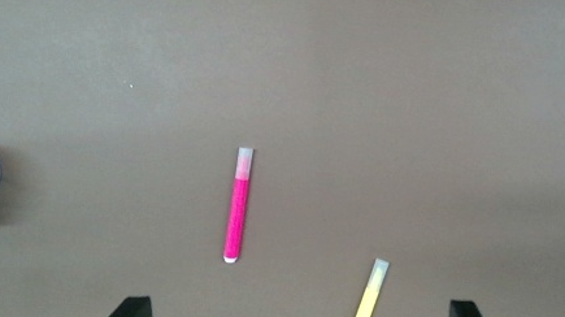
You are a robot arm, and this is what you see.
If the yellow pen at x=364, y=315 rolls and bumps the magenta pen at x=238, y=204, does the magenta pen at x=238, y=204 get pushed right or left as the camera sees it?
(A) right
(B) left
(B) left
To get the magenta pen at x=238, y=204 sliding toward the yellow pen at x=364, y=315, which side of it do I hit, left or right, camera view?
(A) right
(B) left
(B) left
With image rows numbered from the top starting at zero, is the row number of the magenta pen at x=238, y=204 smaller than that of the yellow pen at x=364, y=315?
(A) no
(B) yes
(B) yes
